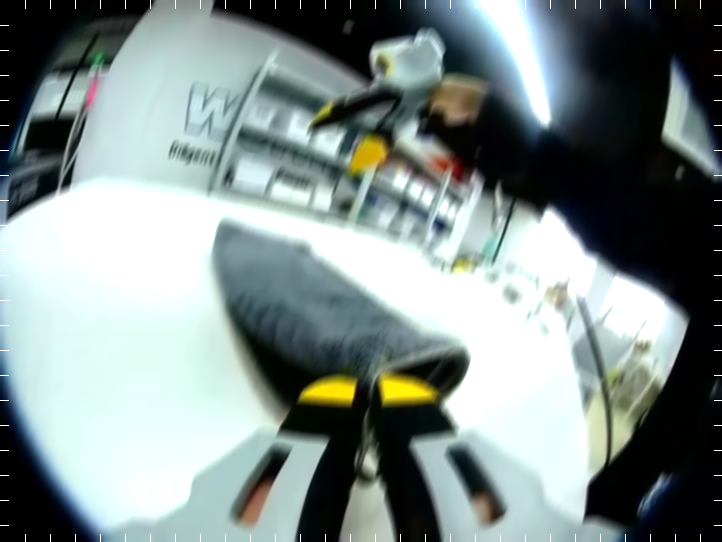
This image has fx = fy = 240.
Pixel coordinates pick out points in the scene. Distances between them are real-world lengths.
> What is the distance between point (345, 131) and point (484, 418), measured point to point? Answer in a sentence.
Measured in 3D, the distance from point (345, 131) to point (484, 418) is 307.5 centimetres.
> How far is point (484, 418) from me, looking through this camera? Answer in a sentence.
Point (484, 418) lies at roughly 17.6 centimetres from the camera.
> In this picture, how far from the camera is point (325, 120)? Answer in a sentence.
Point (325, 120) appears at a camera distance of 31.9 centimetres.
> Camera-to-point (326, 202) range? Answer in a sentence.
The distance from the camera to point (326, 202) is 257.2 centimetres.
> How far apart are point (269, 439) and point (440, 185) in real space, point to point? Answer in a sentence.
The segment joining point (269, 439) and point (440, 185) has a length of 419.9 centimetres.
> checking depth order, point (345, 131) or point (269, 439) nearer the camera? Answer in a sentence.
Of the two, point (345, 131) and point (269, 439), the one nearest the camera is point (269, 439).
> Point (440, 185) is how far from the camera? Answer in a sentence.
The distance from the camera to point (440, 185) comes out to 375.5 centimetres.
